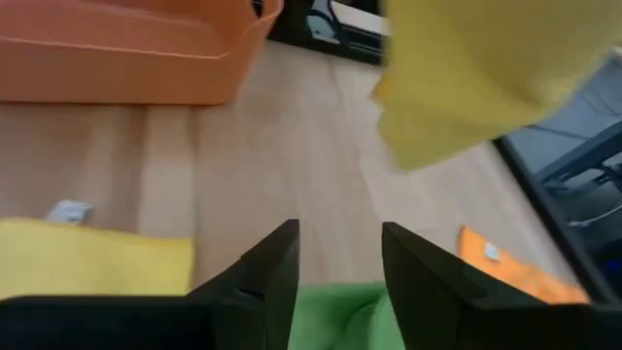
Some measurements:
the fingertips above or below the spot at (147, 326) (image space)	Above.
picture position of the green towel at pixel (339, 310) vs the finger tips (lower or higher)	Lower.
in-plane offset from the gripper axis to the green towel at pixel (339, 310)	Right: 7 millimeters, down: 104 millimeters.
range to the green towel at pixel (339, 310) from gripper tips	126 millimeters.
